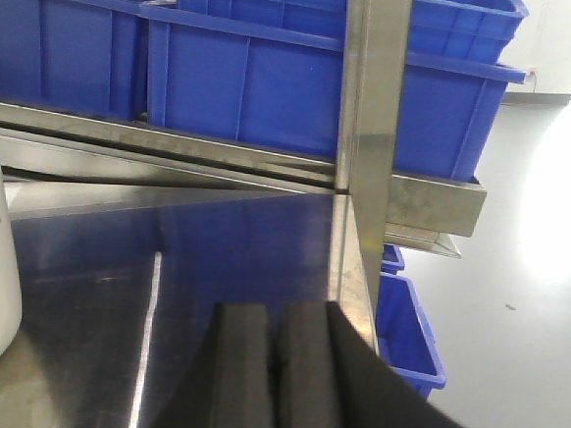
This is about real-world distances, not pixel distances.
Operator: Estimate the distance that separates pixel (x=89, y=16) and pixel (x=176, y=108).
Robot: about 170 mm
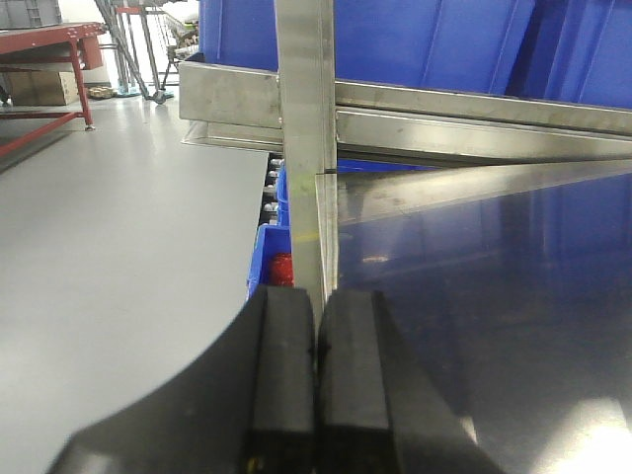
Operator: Estimate the distance that separates pixel (x=441, y=141) and pixel (x=376, y=81).
Robot: about 132 mm
